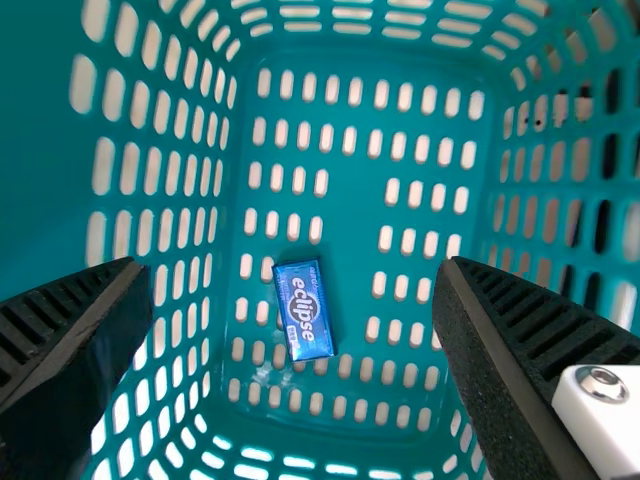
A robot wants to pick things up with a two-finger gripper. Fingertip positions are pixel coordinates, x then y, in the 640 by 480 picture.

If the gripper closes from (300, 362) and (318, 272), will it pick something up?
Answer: No

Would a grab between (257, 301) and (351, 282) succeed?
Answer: Yes

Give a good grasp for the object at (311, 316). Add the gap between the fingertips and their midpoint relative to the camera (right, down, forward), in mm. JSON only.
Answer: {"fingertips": [[270, 310], [343, 298]], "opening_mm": 60, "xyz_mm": [-11, 57, 316]}

